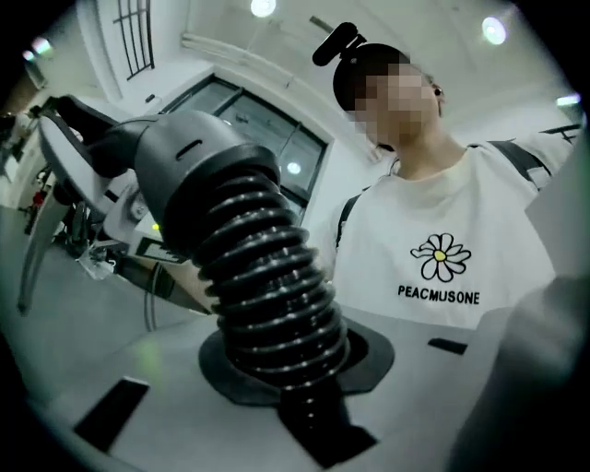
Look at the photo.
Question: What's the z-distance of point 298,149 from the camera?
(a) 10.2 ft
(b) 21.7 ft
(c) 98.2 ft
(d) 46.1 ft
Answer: (a) 10.2 ft

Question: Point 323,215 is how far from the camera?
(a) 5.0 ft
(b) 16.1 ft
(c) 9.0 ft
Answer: (c) 9.0 ft

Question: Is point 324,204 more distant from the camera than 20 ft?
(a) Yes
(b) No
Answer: (b) No

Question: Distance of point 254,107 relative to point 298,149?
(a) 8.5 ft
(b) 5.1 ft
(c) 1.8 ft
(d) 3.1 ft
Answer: (b) 5.1 ft

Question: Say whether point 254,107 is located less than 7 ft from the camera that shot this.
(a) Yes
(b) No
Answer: (b) No

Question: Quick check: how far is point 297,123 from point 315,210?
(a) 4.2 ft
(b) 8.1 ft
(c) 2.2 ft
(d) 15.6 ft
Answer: (b) 8.1 ft

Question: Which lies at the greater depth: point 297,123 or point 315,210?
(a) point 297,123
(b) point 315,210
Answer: (a) point 297,123

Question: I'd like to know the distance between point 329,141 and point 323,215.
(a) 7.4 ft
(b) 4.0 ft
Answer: (a) 7.4 ft

